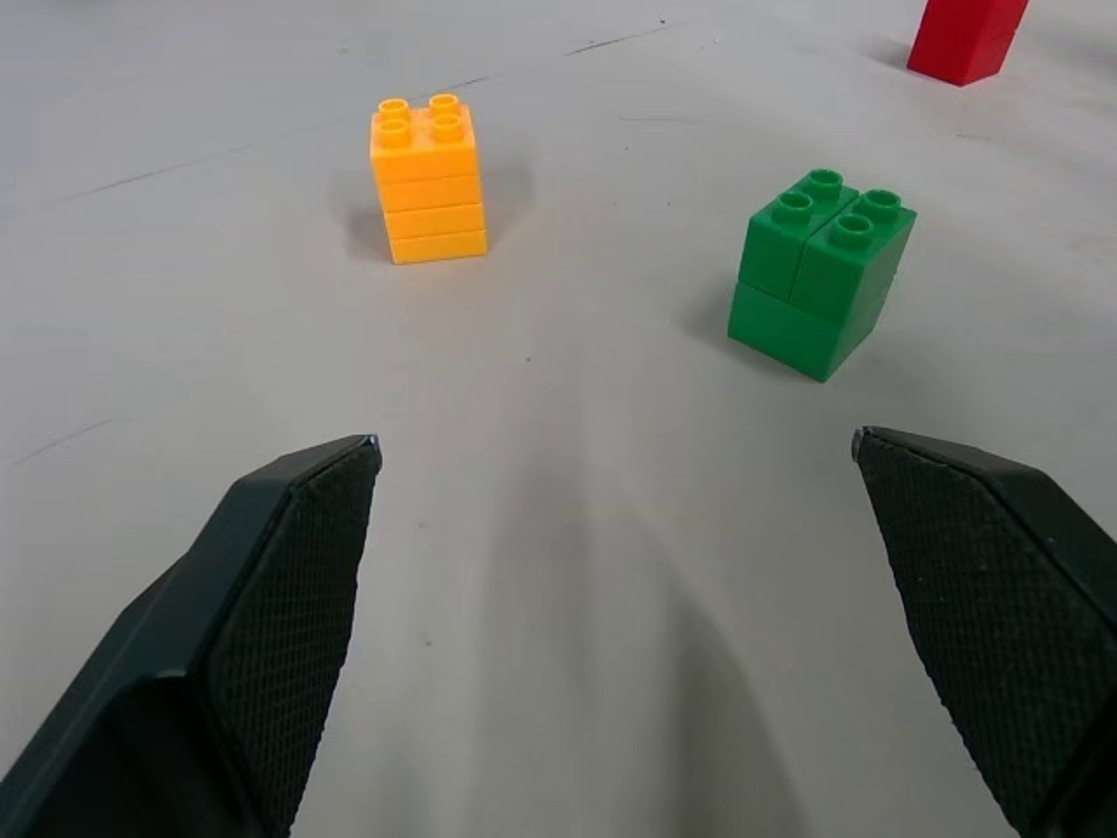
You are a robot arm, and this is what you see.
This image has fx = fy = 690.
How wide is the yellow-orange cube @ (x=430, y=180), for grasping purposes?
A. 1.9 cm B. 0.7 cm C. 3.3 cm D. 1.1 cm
C
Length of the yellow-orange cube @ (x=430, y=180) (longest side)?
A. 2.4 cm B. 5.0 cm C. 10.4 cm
B
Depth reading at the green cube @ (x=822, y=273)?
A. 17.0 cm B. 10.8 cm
A
